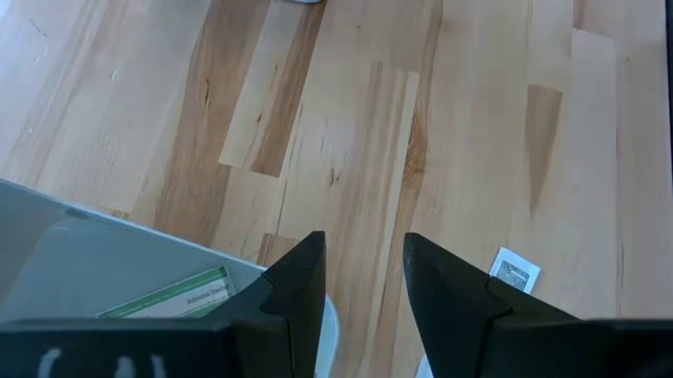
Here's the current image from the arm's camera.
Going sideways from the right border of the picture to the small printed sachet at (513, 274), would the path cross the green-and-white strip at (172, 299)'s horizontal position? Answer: no
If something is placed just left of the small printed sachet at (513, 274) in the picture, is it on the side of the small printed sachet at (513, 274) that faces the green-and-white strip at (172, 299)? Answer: yes
